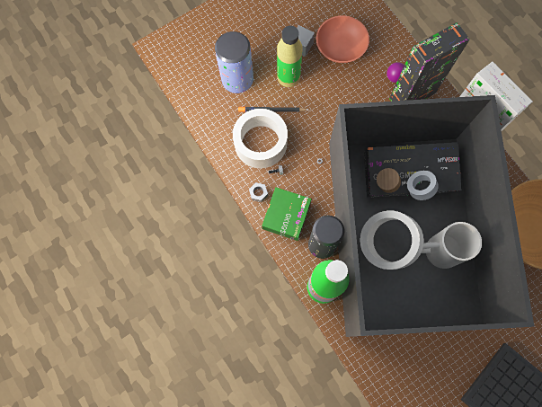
Next, the distance between the can at column 235, row 61 and point column 59, row 133. Give it in metres. Format: JSON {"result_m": 1.31}
the depth at the cylinder at column 388, row 180 in metres? Format: JSON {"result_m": 0.90}
How far from the camera would you say the nut at column 260, row 187 is in metres? Format: JSON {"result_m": 0.97}
Depth-wise, which is further back, point column 111, row 12 or the can at column 235, row 61? Format: JSON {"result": "point column 111, row 12"}
